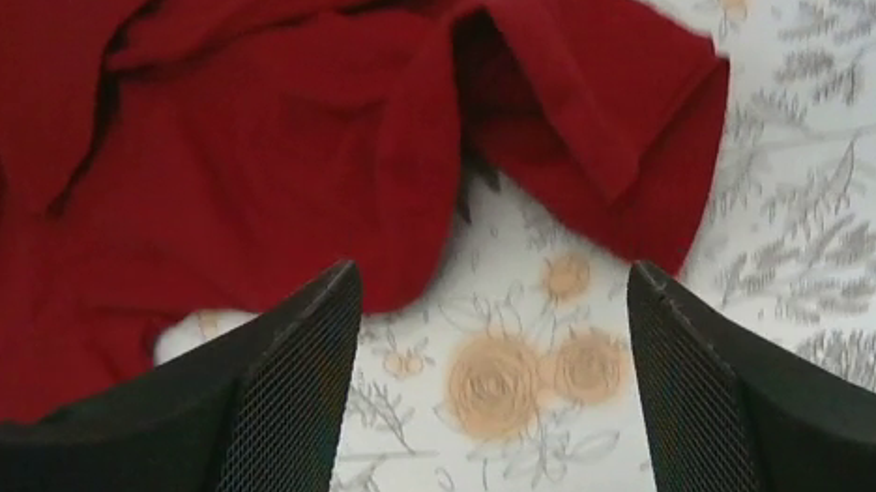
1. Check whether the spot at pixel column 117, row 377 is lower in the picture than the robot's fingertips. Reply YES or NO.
YES.
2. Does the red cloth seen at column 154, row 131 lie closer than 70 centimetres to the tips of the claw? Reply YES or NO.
YES.
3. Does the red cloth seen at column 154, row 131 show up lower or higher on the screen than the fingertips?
Higher.
